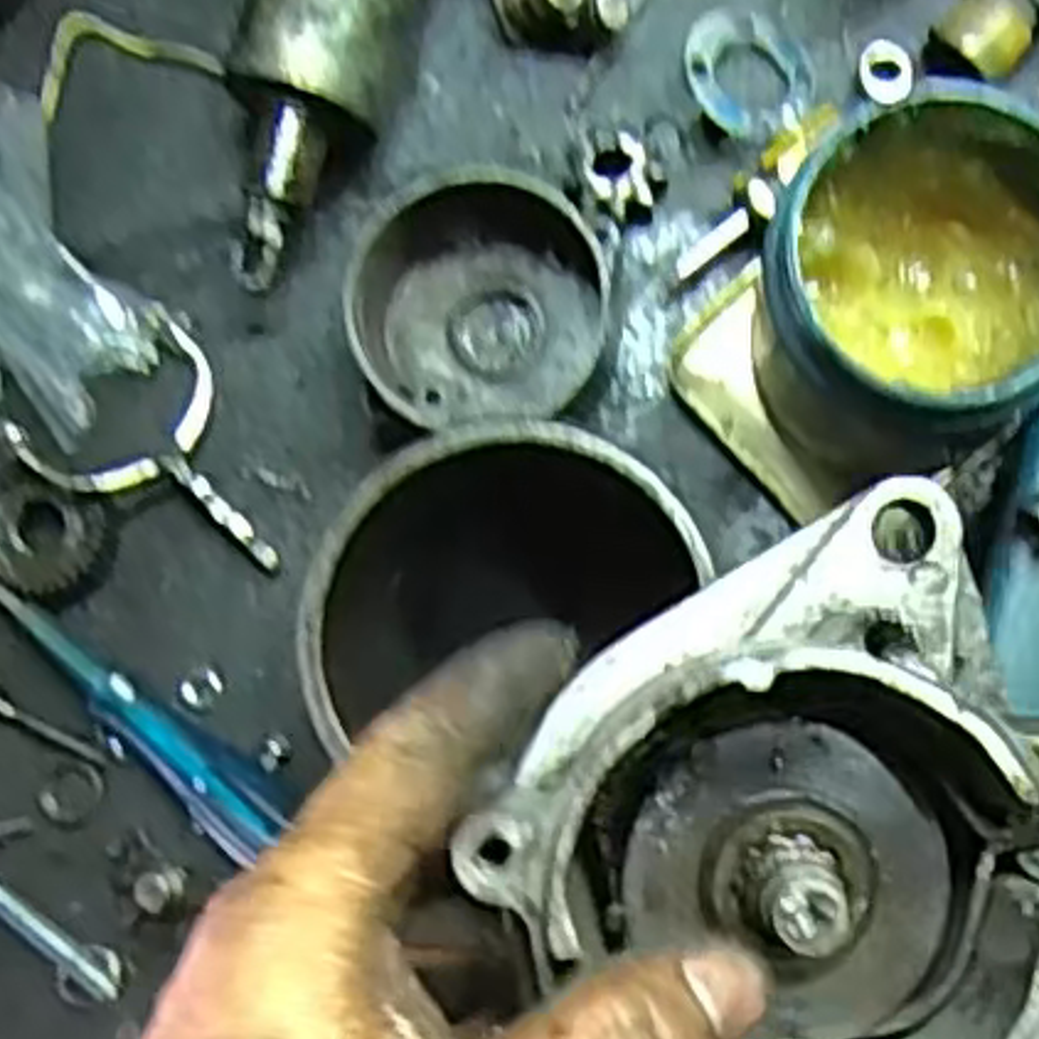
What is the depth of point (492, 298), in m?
0.427
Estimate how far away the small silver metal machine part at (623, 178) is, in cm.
45.6
